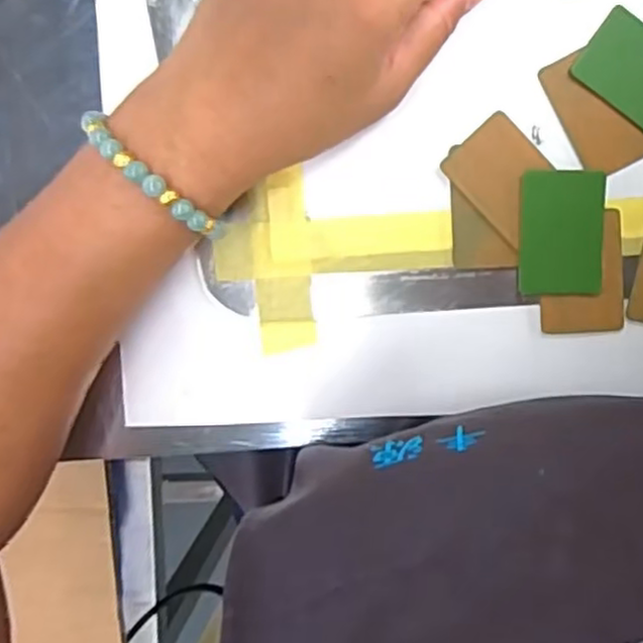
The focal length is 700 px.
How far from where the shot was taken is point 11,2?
0.293 meters

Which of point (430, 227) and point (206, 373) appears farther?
point (206, 373)

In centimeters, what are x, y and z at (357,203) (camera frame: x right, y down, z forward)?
(1.7, -5.1, 29.3)

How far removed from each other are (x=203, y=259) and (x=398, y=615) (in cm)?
16.6

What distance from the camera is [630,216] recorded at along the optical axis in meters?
0.275

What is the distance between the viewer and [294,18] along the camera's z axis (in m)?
0.221

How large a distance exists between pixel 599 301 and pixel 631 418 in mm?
69

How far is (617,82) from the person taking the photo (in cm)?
26.1

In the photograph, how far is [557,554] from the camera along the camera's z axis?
0.194 meters

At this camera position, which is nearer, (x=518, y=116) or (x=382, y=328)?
(x=518, y=116)

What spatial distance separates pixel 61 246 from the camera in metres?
0.257

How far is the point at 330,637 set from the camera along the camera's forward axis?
0.661 ft

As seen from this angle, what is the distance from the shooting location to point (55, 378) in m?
0.284

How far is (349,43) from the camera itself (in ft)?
0.733

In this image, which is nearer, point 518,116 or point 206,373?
point 518,116

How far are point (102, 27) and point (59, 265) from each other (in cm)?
10.5

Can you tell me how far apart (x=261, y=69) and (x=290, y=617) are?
0.540 feet

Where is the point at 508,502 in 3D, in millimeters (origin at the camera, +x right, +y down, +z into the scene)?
(57, 51, 215)

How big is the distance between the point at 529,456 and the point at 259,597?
0.289ft

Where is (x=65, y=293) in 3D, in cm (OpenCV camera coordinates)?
(-8.6, -1.3, 26.5)

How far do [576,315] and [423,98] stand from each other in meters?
0.111
